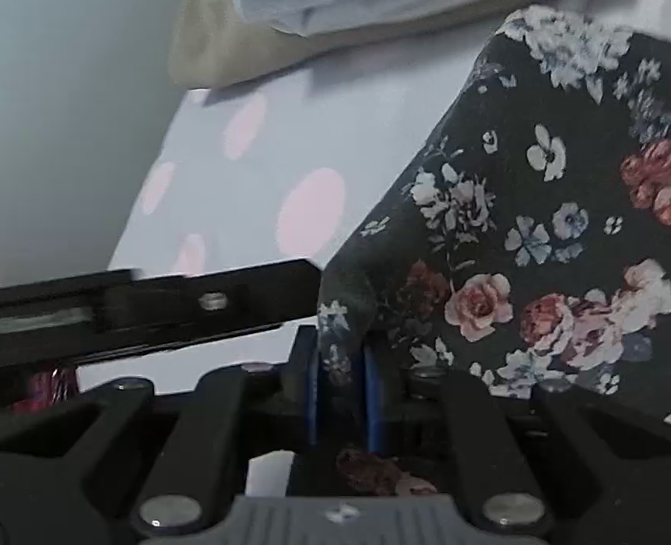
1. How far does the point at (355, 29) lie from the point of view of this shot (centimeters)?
Looks like 39.0 cm.
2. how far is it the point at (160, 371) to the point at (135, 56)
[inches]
~45.6 in
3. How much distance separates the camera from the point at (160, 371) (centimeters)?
Looks like 51.8 cm.
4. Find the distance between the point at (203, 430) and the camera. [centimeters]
Somewhere near 7.8 cm.
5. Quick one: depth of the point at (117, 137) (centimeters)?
Somewhere near 143.5 cm.
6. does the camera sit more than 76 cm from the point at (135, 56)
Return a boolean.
True
